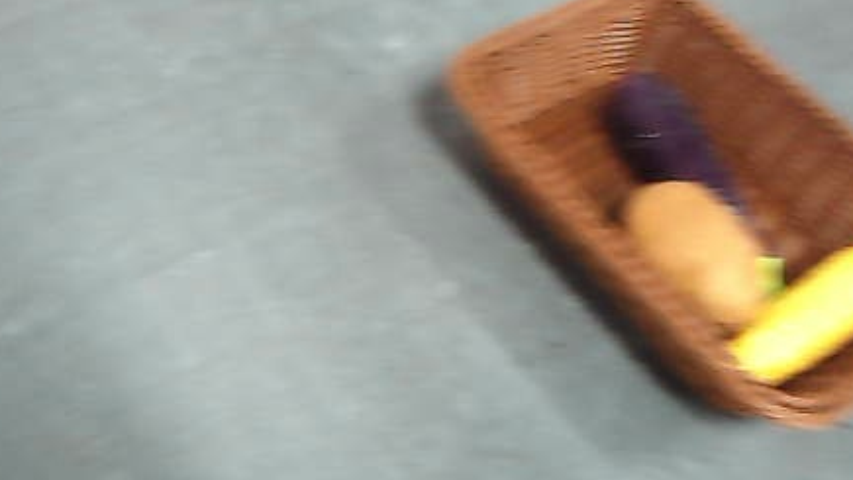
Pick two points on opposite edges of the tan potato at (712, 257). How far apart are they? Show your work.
Physical size ≈ 9.4 cm
Endpoints: (641, 186), (759, 304)
Size in pixels = sqrt((759 - 641)^2 + (304 - 186)^2) = 167 px
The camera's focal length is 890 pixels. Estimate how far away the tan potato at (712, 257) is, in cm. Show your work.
Distance = focal length * physical size / size in pixels = 890 * 9.4 / 167 = 50.1 cm
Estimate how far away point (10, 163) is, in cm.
54.0
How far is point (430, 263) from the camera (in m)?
0.528
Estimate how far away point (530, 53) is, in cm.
56.0
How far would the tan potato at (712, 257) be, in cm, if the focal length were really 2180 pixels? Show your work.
Distance = focal length * physical size / size in pixels = 2180 * 9.4 / 167 = 122.7 cm
